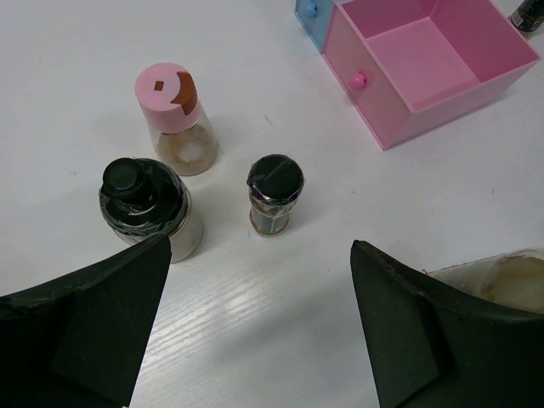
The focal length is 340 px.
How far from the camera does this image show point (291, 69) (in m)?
0.403

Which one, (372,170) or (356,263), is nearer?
(356,263)

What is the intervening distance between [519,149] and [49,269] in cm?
52.3

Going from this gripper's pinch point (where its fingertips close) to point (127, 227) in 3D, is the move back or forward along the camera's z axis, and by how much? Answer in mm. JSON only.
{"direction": "forward", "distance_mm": 74}

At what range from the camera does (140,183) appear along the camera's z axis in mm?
201

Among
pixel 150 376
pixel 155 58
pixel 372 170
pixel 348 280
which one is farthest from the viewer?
pixel 155 58

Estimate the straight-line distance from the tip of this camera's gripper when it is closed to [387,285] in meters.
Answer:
0.064

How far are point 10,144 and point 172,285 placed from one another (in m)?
0.233

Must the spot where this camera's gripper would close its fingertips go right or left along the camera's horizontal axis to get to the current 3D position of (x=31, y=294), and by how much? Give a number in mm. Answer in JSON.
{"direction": "left", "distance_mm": 52}

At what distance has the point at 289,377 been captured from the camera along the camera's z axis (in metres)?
0.296

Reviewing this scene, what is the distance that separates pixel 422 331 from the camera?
0.253 ft

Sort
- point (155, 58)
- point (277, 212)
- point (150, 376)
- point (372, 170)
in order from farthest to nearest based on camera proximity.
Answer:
point (155, 58) > point (372, 170) > point (150, 376) > point (277, 212)

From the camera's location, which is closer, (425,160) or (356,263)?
(356,263)

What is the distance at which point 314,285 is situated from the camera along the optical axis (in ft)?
1.062

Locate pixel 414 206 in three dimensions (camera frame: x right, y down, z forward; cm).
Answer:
(15.2, -0.1, 35.6)

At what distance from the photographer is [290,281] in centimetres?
32.3

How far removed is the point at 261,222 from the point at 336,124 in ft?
0.527

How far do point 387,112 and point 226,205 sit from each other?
0.191 meters

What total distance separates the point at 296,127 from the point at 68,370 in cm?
33.5

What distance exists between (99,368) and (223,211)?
25.4cm

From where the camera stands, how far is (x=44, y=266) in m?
0.314

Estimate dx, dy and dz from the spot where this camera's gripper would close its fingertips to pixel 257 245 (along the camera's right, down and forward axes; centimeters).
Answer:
(-0.8, 2.1, 18.3)

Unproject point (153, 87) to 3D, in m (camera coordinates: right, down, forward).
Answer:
(-0.093, -0.093, 0.260)

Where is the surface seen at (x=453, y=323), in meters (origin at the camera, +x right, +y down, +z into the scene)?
(0.035, 0.023, 0.065)

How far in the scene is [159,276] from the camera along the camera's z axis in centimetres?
13.7

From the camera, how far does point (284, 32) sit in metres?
0.421
